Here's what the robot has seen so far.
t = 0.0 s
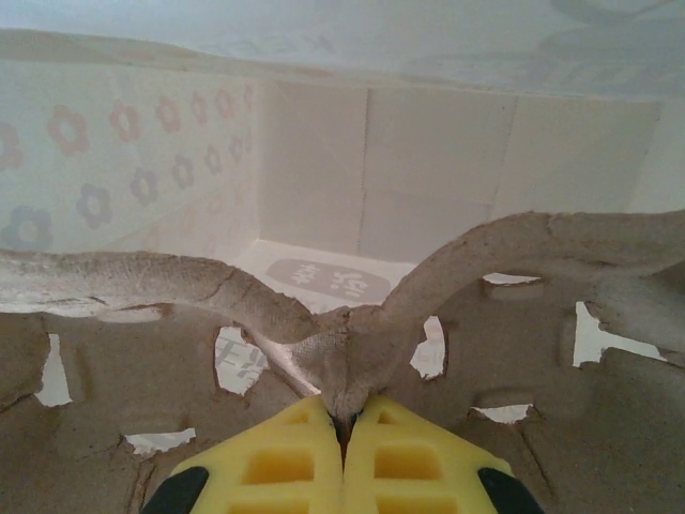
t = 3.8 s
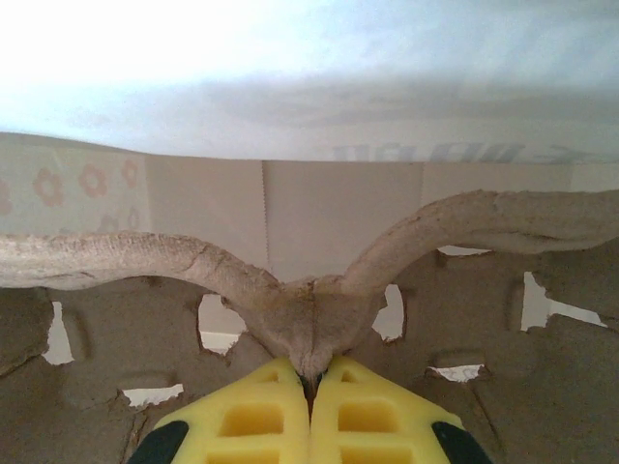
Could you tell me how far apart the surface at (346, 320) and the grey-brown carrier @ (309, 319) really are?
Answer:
8 mm
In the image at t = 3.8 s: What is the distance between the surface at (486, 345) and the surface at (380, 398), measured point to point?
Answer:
60 mm
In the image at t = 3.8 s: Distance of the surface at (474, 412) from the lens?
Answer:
113 mm
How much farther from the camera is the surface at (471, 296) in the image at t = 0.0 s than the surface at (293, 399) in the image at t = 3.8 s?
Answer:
35 mm
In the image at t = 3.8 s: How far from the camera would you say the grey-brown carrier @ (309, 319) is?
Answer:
86 mm
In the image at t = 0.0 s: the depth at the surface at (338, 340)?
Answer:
85 mm
